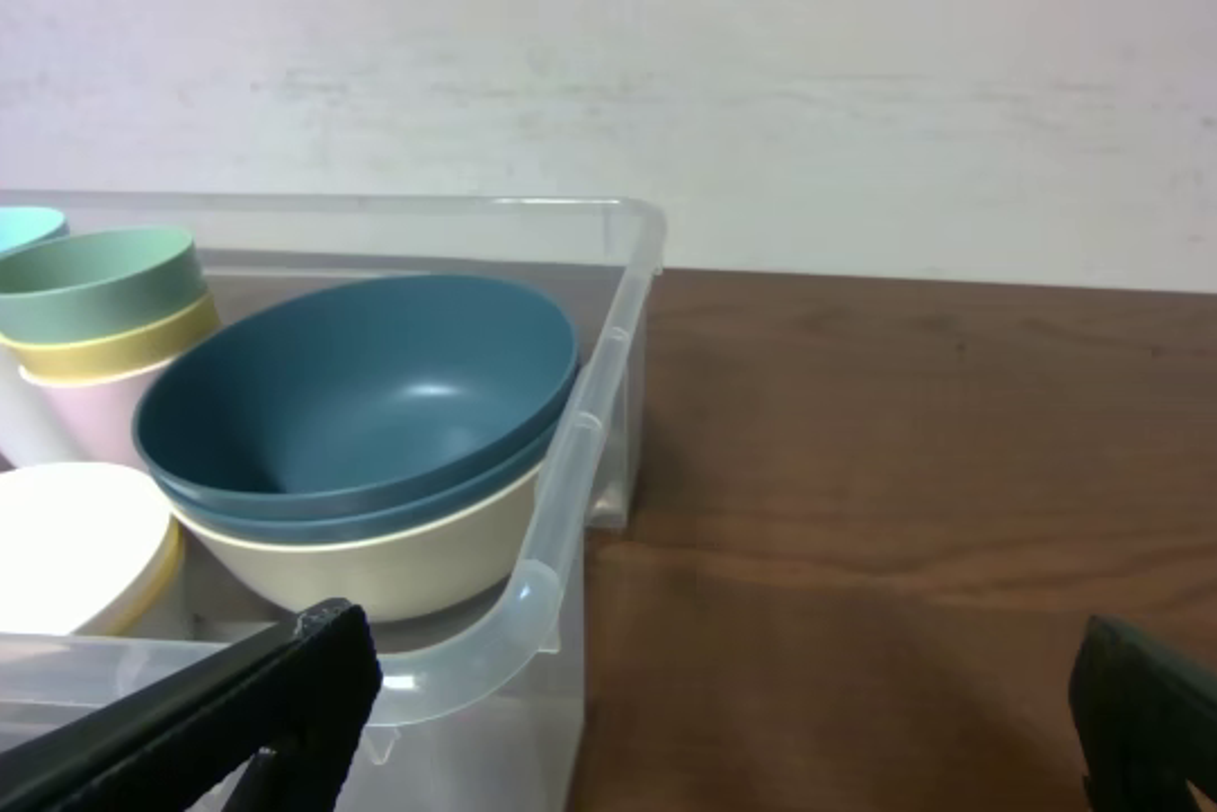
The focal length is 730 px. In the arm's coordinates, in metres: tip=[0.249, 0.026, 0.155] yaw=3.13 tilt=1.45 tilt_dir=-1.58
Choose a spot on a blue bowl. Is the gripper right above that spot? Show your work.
Blue bowl: at (386, 384)
Where the gripper would land: below the image
Offset right in the image ≈ -0.167 m
Offset up in the image ≈ 0.250 m
Image right, in the arm's axes = (cos(yaw), sin(yaw)) = (cos(3.13), sin(3.13)) = (-1.000, 0.012)
Image up, in the arm's axes = (-sin(yaw), cos(yaw)) = (-0.012, -1.000)
Move = offset right · image right + offset up · image up = -0.167 · (-1.000, 0.012) + 0.250 · (-0.012, -1.000) = (0.164, -0.252) m
Target = tip + move = (0.249, 0.026) + (0.164, -0.252) = (0.413, -0.226) m
Length of the move = √(0.164² + (-0.252)²) = 0.301 m
Lined up (within 0.02 m)? 0.301 ≥ 0.02, so no
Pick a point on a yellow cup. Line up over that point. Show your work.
Yellow cup: at (104, 357)
Where the gripper would land: below the image
Offset right in the image ≈ -0.240 m
Offset up in the image ≈ 0.187 m
Image right, in the arm's axes = (cos(yaw), sin(yaw)) = (cos(3.13), sin(3.13)) = (-1.000, 0.012)
Image up, in the arm's axes = (-sin(yaw), cos(yaw)) = (-0.012, -1.000)
Move = offset right · image right + offset up · image up = -0.240 · (-1.000, 0.012) + 0.187 · (-0.012, -1.000) = (0.238, -0.190) m
Target = tip + move = (0.249, 0.026) + (0.238, -0.190) = (0.487, -0.164) m
Length of the move = √(0.238² + (-0.190)²) = 0.305 m
Lined up before moving (within 0.02 m)? 0.305 ≥ 0.02, so no
